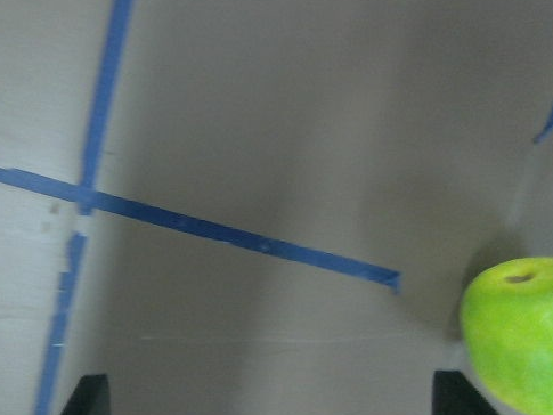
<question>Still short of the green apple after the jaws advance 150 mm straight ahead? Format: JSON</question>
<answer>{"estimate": false}</answer>
